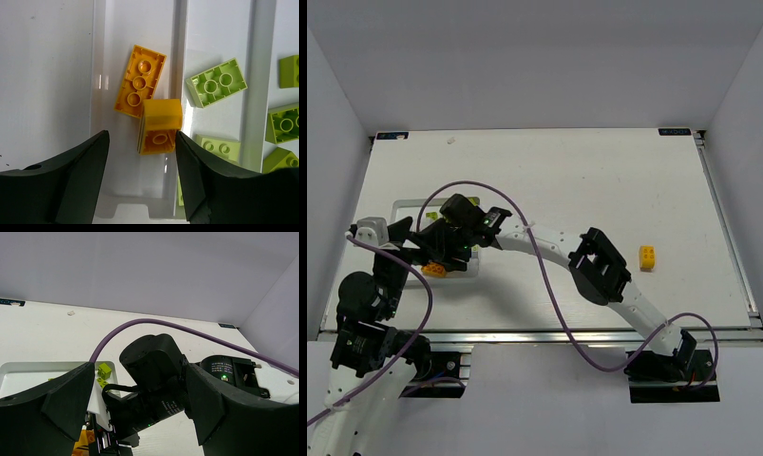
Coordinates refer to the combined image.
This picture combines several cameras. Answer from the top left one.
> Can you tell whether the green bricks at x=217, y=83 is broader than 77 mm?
no
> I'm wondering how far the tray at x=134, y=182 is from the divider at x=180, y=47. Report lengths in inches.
The direct distance between the divider at x=180, y=47 and the tray at x=134, y=182 works out to 6.0 in.
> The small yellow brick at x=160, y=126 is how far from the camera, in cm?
The small yellow brick at x=160, y=126 sits 14.8 cm from the camera.
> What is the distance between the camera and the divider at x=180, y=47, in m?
The camera is separated from the divider at x=180, y=47 by 0.187 m.
